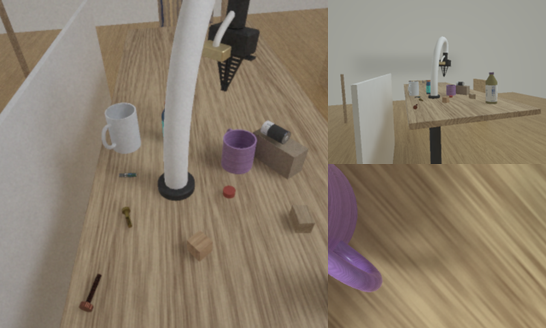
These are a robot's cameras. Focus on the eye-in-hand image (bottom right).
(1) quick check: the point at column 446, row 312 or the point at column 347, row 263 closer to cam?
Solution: point at column 347, row 263
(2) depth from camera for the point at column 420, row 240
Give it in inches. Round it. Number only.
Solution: 10
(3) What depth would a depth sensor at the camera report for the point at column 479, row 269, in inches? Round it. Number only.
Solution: 10
